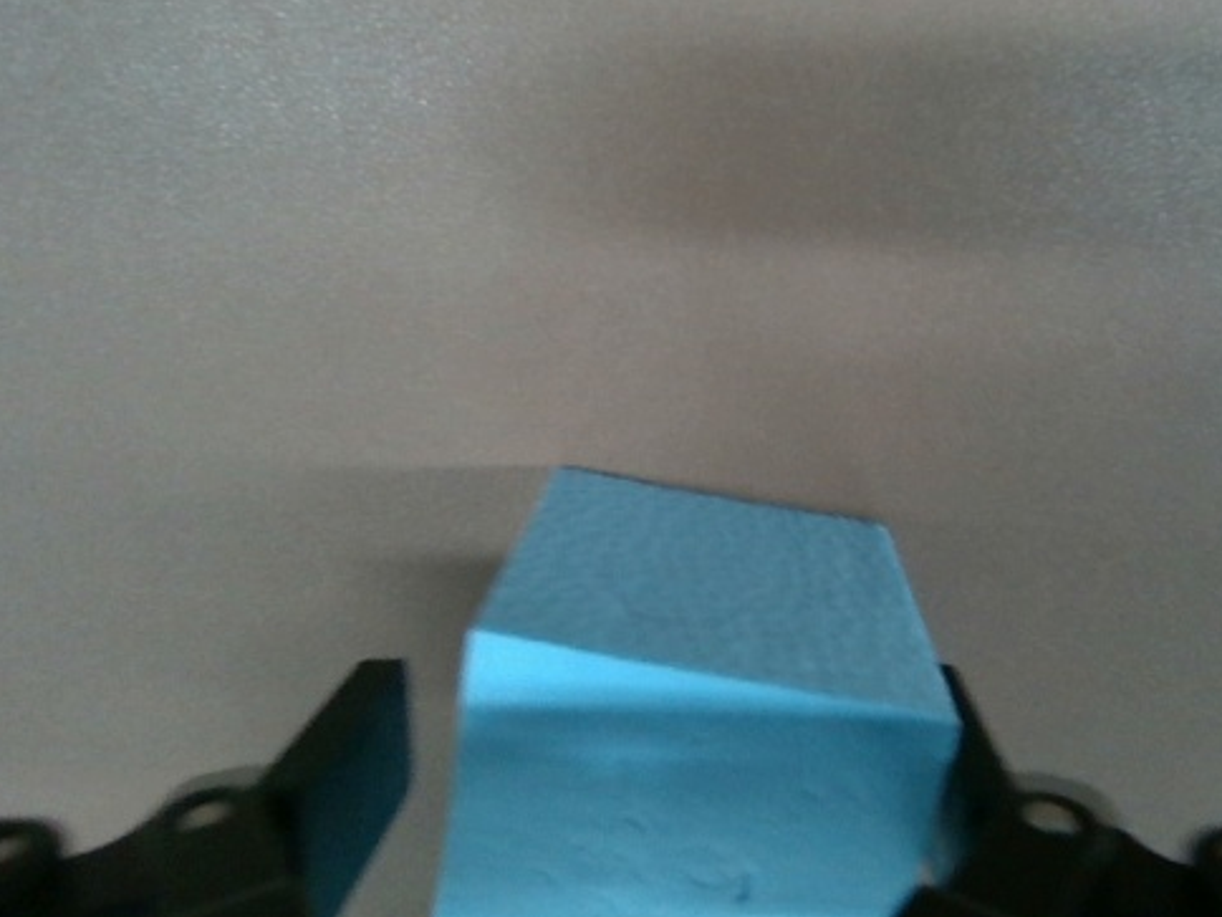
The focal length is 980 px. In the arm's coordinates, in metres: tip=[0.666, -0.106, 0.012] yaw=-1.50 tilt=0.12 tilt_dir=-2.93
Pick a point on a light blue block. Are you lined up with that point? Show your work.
Light blue block: pixel (705, 746)
Going straight down, the gripper lands at: (655, 729)
Error right in the picture ≈ 0.009 m
Error up in the picture ≈ 0.024 m
Picture right, in the arm's axes = (cos(yaw), sin(yaw)) = (cos(-1.50), sin(-1.50)) = (0.071, -0.997)
Picture up, in the arm's axes = (-sin(yaw), cos(yaw)) = (0.997, 0.071)
Move = error right · picture right + error up · picture up = 0.009 · (0.071, -0.997) + 0.024 · (0.997, 0.071) = (0.025, -0.007) m
New position = tip + move = (0.666, -0.106) + (0.025, -0.007) = (0.691, -0.113) m
Length of the move = √(0.025² + (-0.007)²) = 0.026 m
Lined up (within 0.02 m)? 0.026 ≥ 0.02, so no
